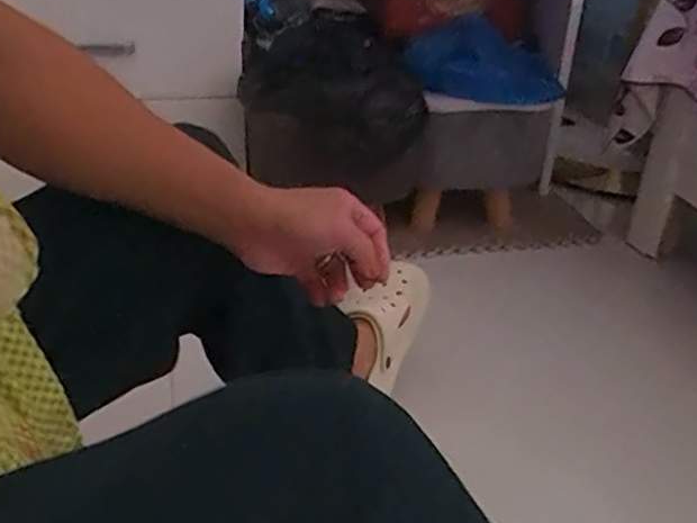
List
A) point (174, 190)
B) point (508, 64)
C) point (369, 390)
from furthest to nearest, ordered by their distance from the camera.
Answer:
point (508, 64), point (174, 190), point (369, 390)

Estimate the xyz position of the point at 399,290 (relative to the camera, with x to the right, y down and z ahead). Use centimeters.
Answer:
(6.3, 3.6, 83.3)

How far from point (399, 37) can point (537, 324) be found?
0.548 metres

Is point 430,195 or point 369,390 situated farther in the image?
point 430,195

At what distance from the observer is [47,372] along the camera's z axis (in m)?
0.429

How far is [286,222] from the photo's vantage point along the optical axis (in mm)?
453

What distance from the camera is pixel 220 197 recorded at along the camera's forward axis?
0.439 meters

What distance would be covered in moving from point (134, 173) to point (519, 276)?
864mm

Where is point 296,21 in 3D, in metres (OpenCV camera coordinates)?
(-0.085, -0.389, 1.116)

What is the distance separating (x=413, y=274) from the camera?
2.784 feet

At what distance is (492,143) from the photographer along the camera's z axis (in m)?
1.064

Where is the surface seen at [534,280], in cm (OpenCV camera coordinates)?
(31.6, 3.3, 115.5)

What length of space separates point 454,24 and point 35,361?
87.3 centimetres

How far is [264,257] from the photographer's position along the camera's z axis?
0.462m

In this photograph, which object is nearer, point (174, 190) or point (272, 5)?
point (174, 190)

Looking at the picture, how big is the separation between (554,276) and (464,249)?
0.158 metres

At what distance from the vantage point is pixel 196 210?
1.448 ft

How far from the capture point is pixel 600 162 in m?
1.164

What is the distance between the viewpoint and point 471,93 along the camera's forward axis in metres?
1.122

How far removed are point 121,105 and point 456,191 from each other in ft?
2.550

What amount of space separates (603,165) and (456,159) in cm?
26.2

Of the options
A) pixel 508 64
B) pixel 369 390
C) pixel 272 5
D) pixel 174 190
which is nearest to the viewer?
pixel 369 390

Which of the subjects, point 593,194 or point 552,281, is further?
point 593,194
